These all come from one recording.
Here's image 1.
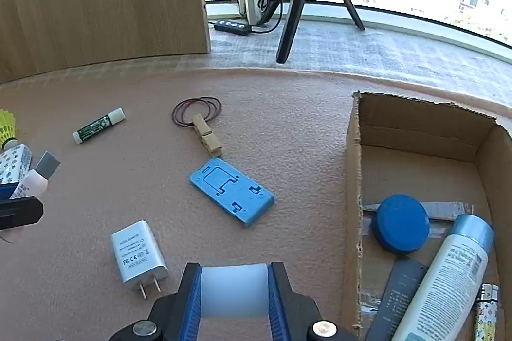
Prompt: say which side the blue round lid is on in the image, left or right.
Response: Right.

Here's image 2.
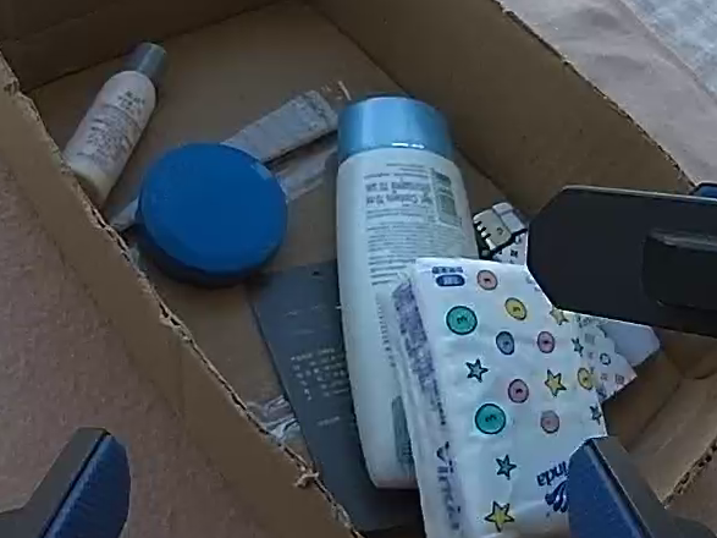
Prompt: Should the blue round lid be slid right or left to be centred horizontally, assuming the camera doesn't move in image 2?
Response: Right.

